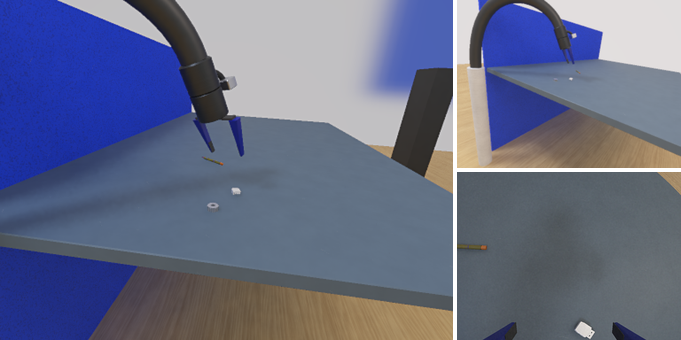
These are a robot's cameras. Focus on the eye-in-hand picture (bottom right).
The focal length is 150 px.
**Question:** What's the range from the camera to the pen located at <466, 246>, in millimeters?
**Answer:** around 244 mm

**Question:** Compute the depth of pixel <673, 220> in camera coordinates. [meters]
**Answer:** around 0.391 m

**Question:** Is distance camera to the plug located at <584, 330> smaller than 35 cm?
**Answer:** yes

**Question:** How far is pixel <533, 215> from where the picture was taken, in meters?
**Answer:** around 0.305 m

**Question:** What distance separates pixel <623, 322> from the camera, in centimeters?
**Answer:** around 24.2 cm

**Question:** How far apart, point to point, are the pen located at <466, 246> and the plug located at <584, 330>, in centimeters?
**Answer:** around 25.6 cm

